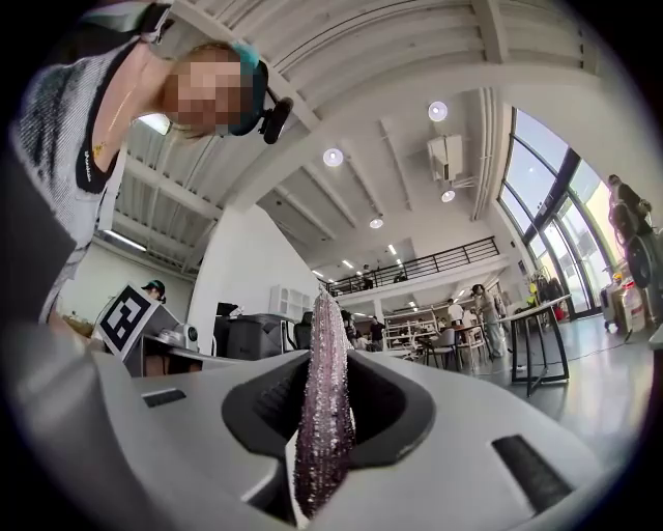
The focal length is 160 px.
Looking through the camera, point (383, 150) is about 13.8 feet away.
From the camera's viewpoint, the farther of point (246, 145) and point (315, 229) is point (315, 229).
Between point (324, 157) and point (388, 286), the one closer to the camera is point (324, 157).
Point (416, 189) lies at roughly 17.7 feet from the camera.
